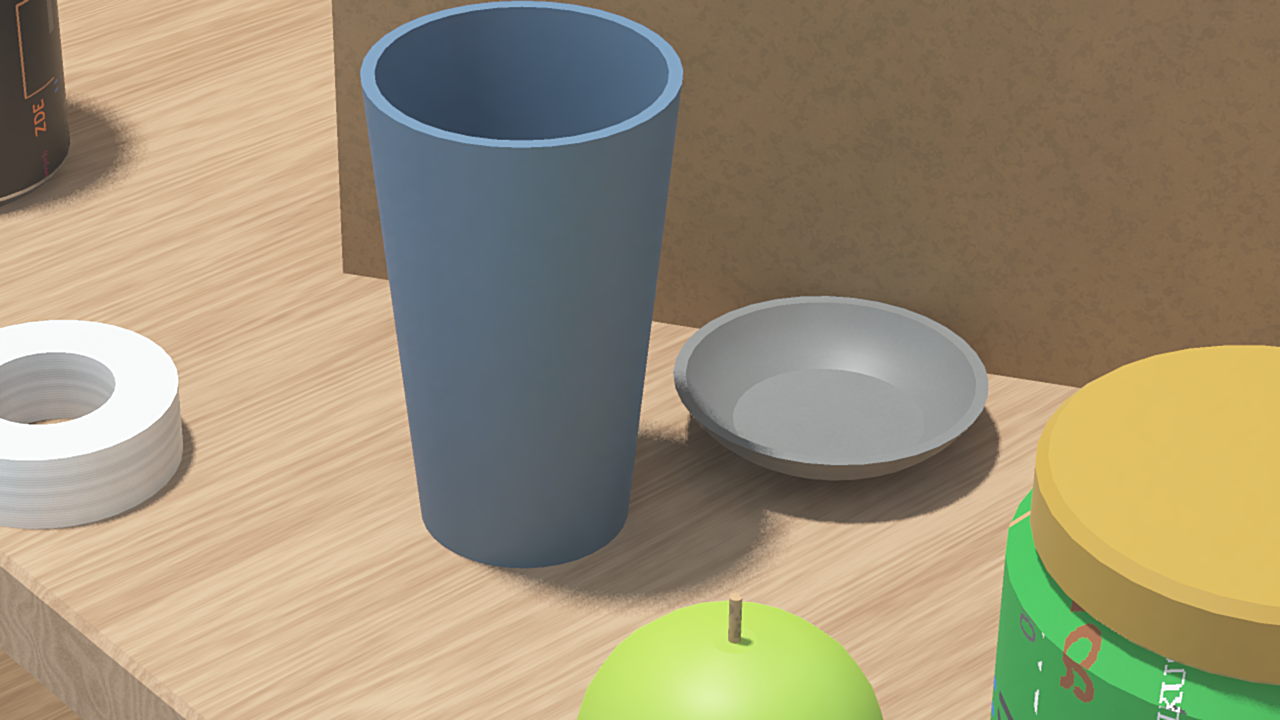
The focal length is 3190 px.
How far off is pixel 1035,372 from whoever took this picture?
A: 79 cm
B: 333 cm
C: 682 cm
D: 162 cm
A
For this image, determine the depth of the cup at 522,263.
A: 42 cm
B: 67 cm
B
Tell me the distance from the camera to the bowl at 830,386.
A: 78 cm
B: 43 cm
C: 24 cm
A
